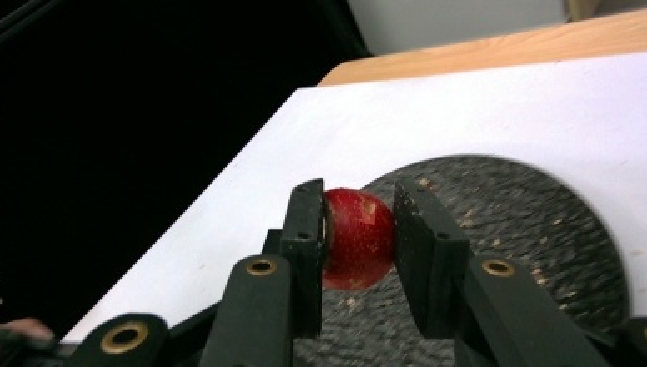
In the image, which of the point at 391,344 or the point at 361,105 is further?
the point at 361,105

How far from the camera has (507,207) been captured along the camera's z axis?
0.737 ft

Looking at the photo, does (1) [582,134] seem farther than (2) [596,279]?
Yes

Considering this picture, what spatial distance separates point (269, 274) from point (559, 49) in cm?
37.4

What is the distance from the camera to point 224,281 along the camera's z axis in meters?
0.374

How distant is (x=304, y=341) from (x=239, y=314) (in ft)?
0.663

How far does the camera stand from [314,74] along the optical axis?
107.6 cm

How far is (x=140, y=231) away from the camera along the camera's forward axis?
32.32 inches

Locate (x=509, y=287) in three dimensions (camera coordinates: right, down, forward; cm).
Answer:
(3.3, 1.8, 6.3)

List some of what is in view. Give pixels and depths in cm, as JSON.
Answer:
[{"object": "red apple chunk", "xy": [357, 237], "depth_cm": 9.7}]

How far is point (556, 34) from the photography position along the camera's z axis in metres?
0.348

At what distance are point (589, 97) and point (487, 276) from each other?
0.274 meters

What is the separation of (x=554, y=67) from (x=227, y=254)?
0.369m

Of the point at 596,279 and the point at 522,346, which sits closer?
the point at 522,346

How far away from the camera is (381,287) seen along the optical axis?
24.5 centimetres

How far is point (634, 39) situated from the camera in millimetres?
286

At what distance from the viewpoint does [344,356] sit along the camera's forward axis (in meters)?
0.222

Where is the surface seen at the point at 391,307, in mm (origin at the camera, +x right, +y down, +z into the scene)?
(43, 79, 230)
